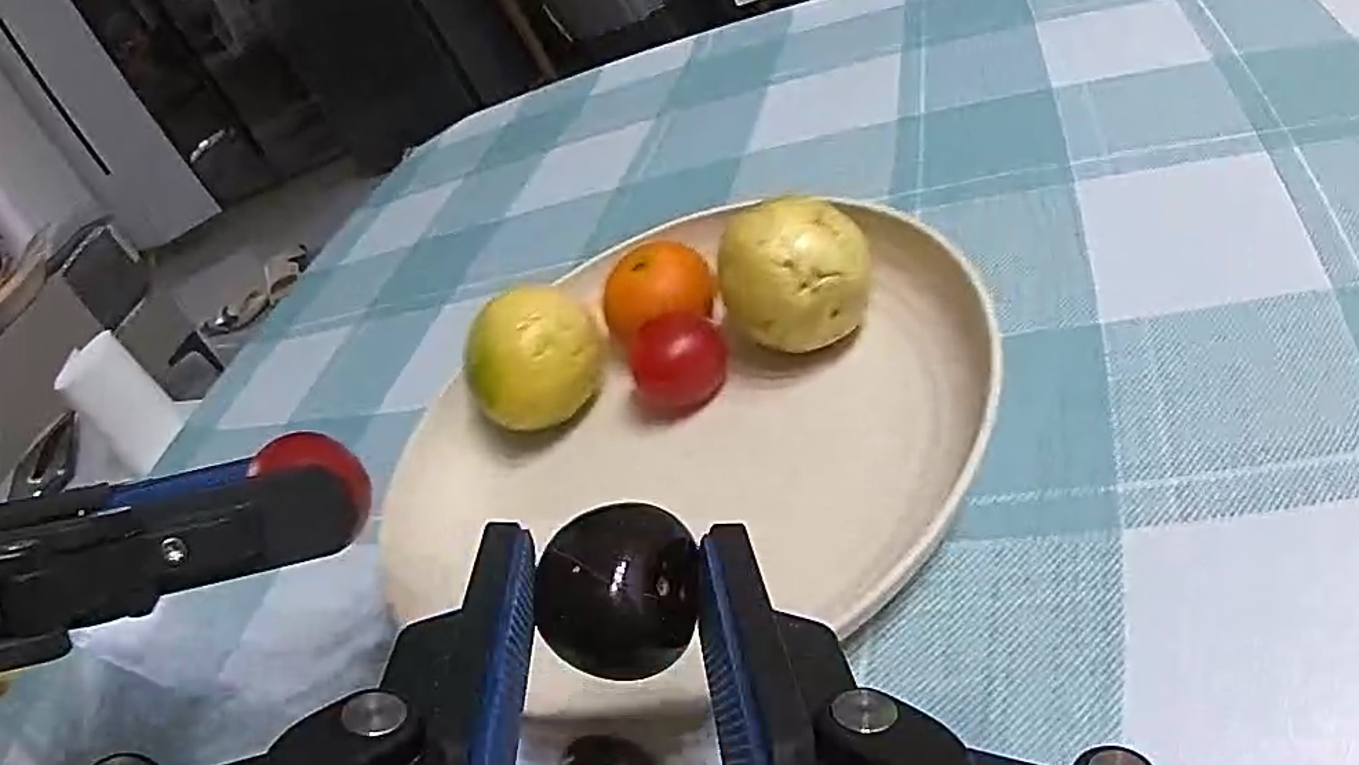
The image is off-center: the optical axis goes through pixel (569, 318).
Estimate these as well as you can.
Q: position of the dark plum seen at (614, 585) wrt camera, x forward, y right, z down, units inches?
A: (4.4, 0.0, 1.3)
